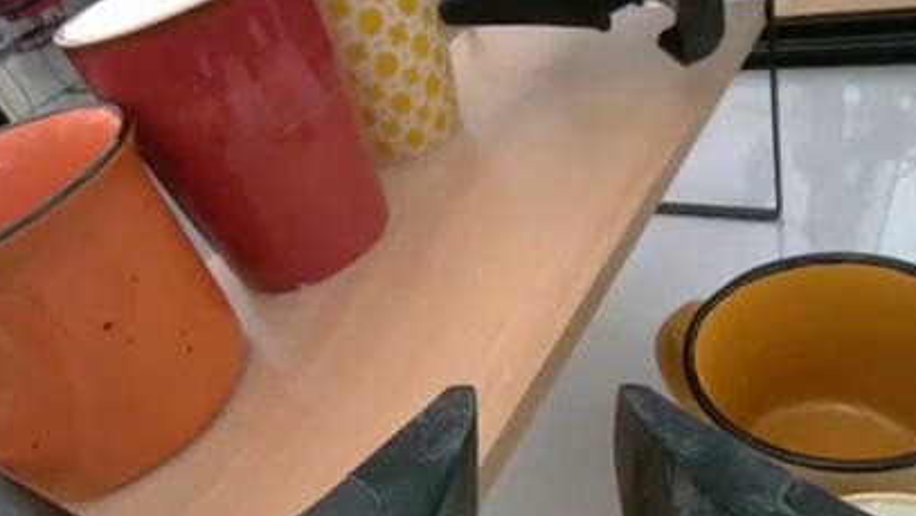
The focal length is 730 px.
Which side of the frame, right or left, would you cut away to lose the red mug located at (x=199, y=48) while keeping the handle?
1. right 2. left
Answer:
2
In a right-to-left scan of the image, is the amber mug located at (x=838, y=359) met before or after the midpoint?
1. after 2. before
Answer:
2
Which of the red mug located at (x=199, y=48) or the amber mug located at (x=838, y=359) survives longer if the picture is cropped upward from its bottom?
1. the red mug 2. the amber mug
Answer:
1
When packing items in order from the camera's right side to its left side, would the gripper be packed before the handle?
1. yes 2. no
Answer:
2
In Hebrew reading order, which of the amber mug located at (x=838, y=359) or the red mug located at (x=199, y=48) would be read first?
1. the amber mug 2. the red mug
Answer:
1
